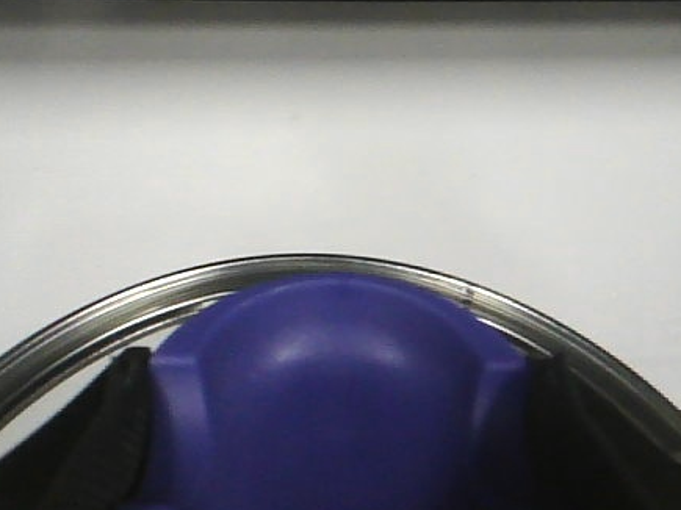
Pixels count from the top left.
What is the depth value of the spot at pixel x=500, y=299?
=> 19.1 centimetres
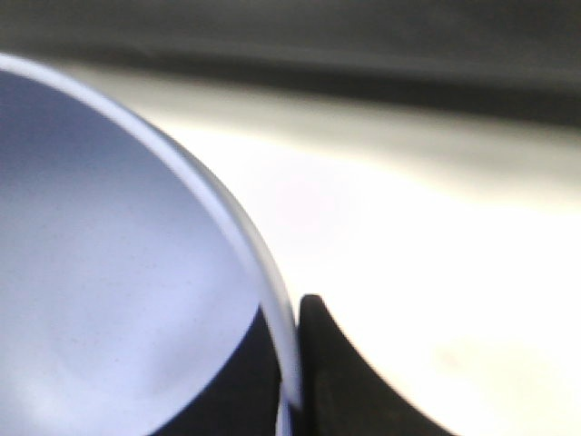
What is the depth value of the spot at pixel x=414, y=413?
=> 6.6 centimetres
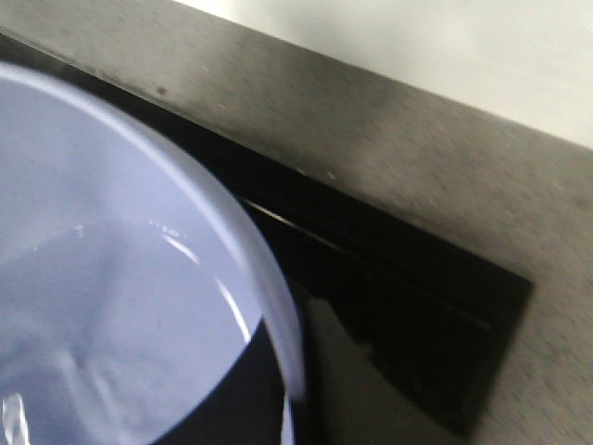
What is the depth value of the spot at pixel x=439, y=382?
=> 28.6 centimetres
